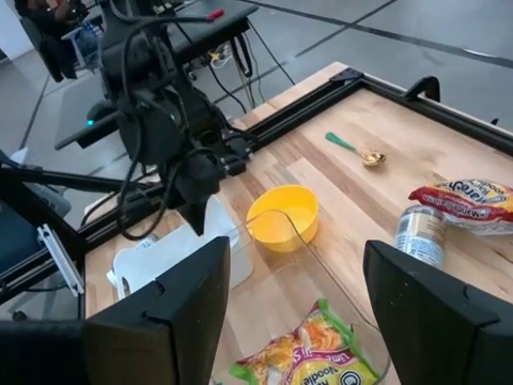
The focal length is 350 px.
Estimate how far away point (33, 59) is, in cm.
540.4
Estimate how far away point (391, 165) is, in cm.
60.3
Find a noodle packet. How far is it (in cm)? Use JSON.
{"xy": [485, 208], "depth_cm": 40.1}
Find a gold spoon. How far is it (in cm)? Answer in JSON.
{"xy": [371, 158], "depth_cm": 61.7}
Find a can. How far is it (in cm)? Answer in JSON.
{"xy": [419, 240], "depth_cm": 41.9}
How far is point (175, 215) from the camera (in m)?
0.718
